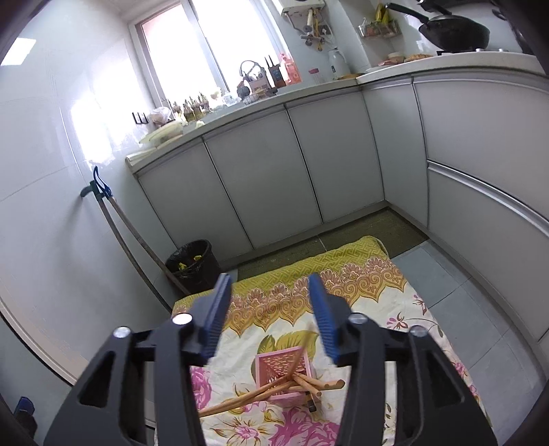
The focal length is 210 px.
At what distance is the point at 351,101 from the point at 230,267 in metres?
1.112

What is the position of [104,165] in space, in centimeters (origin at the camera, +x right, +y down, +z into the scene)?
(-71.3, -26.4, 67.1)

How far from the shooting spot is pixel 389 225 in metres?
1.029

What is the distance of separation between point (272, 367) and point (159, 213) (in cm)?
98.4

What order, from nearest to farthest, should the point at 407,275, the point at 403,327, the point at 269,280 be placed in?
the point at 403,327 < the point at 269,280 < the point at 407,275

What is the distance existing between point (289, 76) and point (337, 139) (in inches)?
29.26

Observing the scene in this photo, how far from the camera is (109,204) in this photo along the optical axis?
0.661 meters

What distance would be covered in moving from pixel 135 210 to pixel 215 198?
400 millimetres

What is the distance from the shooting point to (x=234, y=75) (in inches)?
50.67

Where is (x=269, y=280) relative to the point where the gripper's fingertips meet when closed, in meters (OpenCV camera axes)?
(-0.004, 0.101, 0.409)

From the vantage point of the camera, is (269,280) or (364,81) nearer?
(269,280)

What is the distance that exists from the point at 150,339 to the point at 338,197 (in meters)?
1.107

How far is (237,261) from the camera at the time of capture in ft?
3.906

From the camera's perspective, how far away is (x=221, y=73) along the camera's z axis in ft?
4.160

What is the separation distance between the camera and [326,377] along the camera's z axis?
286 mm

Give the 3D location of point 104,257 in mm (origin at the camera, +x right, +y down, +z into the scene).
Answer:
(-578, 105, 563)

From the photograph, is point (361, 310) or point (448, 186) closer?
point (361, 310)

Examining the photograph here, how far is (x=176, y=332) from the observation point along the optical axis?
6.5 cm

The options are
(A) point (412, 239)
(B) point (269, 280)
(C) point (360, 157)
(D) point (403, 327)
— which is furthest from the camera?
(C) point (360, 157)

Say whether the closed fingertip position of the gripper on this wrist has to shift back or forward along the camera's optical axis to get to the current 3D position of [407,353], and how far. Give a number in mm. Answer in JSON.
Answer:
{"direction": "back", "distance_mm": 76}

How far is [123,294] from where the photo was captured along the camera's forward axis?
589mm

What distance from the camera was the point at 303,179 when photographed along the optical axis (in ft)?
3.298

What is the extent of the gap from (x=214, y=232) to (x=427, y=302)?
103.1 cm

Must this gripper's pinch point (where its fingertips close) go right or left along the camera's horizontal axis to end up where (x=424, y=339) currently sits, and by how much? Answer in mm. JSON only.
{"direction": "right", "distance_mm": 55}

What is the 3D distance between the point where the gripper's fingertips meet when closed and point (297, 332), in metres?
0.319

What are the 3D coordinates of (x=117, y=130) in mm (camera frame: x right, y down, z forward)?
(-793, -496, 794)

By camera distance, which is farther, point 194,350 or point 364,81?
point 364,81
